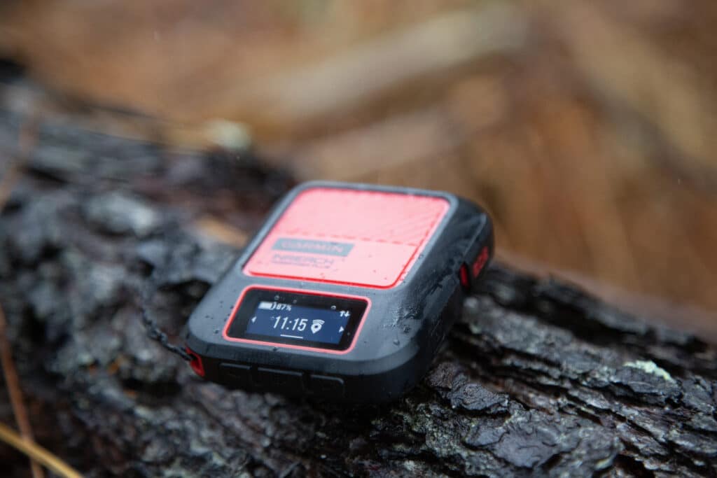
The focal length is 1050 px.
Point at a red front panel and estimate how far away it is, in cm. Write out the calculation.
Pixel: (349, 236)
Edge pixels: (252, 255), (442, 218)
Size in pixels = √((442 - 252)² + (255 - 218)²) = 194 px
Actual size ≈ 5.7 cm
Depth = focal length × actual size / size in pixels = 1050 × 5.7 / 194 = 30.9 cm
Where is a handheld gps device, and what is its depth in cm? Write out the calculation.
Pixel: (342, 292)
Edge pixels: (190, 362), (489, 222)
Size in pixels = √((489 - 190)² + (362 - 222)²) = 330 px
Actual size ≈ 9.0 cm
Depth = focal length × actual size / size in pixels = 1050 × 9.0 / 330 = 28.6 cm
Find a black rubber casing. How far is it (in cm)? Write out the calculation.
Pixel: (384, 326)
Edge pixels: (197, 371), (491, 255)
Size in pixels = √((491 - 197)² + (371 - 255)²) = 316 px
Actual size ≈ 8.3 cm
Depth = focal length × actual size / size in pixels = 1050 × 8.3 / 316 = 27.6 cm
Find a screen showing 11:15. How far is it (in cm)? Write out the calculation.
Pixel: (297, 319)
Edge pixels: (232, 318), (360, 320)
Size in pixels = √((360 - 232)² + (320 - 318)²) = 128 px
Actual size ≈ 3.4 cm
Depth = focal length × actual size / size in pixels = 1050 × 3.4 / 128 = 27.9 cm
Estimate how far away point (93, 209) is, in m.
0.402
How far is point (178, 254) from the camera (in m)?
0.363
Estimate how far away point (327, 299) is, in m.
0.284
